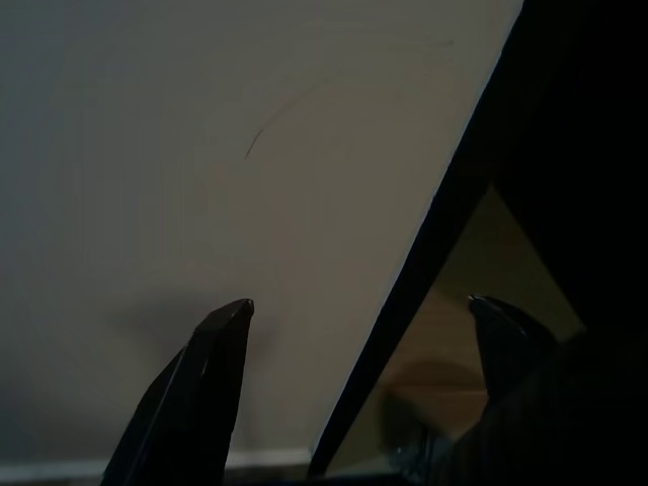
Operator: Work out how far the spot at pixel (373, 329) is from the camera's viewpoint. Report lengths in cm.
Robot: about 36.7 cm
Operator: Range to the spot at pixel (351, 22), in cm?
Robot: about 21.1 cm
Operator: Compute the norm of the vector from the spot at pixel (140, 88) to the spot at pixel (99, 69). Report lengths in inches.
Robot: about 0.8 in
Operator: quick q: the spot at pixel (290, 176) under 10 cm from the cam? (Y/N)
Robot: N
